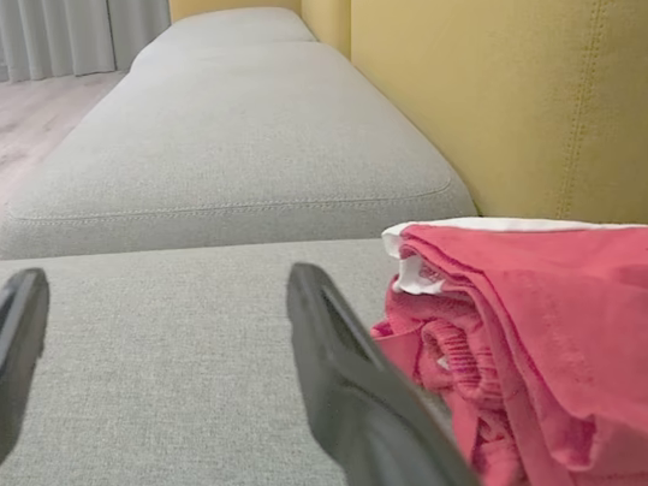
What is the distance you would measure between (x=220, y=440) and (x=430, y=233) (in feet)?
0.433

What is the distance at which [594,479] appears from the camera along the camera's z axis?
0.701ft

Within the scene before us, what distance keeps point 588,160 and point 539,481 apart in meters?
0.441

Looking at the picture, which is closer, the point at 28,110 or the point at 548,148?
the point at 548,148

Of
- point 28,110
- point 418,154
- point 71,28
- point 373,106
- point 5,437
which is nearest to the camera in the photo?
point 5,437

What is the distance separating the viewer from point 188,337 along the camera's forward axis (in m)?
0.329

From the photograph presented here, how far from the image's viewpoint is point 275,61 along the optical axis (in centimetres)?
124.6

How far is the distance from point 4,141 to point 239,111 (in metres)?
1.778

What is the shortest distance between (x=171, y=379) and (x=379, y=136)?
556 mm

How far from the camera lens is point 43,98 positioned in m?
2.968

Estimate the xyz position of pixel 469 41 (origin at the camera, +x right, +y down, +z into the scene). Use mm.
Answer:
(168, -242, 776)

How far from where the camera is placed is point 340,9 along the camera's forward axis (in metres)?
1.675

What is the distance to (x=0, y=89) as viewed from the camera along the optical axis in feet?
10.759

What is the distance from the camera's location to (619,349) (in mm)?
233

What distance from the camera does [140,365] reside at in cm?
30.3

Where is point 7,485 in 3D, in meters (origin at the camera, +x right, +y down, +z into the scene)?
(-0.131, 0.104, 0.227)

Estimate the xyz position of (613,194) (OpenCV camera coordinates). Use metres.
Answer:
(0.250, -0.044, 0.610)

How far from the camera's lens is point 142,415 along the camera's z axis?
26.9 centimetres

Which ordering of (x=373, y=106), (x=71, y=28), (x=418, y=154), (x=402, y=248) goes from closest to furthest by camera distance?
(x=402, y=248) < (x=418, y=154) < (x=373, y=106) < (x=71, y=28)

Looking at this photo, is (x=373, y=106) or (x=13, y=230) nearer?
(x=13, y=230)

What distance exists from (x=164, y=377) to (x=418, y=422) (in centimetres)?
23.9

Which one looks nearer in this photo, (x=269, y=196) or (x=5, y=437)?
(x=5, y=437)

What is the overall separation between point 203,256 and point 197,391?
0.178 m
